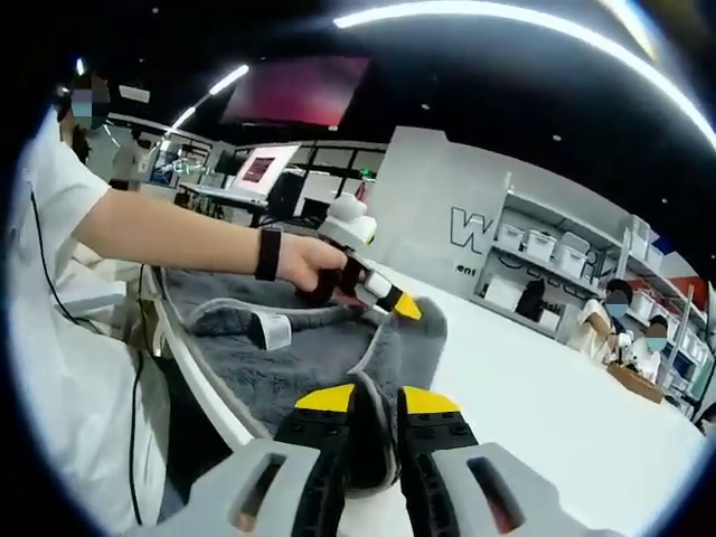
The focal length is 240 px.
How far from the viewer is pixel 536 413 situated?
21.8 centimetres

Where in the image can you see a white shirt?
(56,336)

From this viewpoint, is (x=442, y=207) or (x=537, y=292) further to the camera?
(x=442, y=207)

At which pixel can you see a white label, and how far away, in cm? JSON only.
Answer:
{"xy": [272, 331], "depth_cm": 21.0}

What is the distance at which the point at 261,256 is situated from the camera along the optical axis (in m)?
0.250

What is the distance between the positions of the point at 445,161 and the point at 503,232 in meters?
1.273

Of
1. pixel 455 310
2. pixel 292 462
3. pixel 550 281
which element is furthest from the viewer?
pixel 550 281

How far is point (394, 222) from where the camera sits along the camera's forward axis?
290.7 centimetres

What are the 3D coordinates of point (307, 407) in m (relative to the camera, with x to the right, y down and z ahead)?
(-0.025, 0.050, 0.081)

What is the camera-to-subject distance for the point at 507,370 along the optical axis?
0.346 m

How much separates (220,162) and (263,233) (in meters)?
3.337

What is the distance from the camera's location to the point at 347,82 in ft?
1.943

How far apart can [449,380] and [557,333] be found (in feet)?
7.688

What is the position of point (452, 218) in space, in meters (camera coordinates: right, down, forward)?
(1.009, -0.753, 2.696)

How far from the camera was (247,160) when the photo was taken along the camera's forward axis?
83.7cm

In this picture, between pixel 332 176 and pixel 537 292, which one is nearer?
pixel 537 292

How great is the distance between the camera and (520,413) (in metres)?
0.215

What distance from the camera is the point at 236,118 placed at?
26.58 inches

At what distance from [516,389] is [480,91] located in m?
2.677
